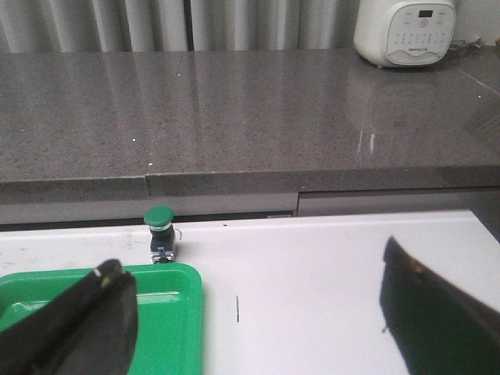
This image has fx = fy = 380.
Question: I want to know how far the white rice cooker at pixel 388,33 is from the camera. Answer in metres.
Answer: roughly 0.870 m

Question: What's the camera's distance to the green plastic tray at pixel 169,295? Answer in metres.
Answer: roughly 0.487 m

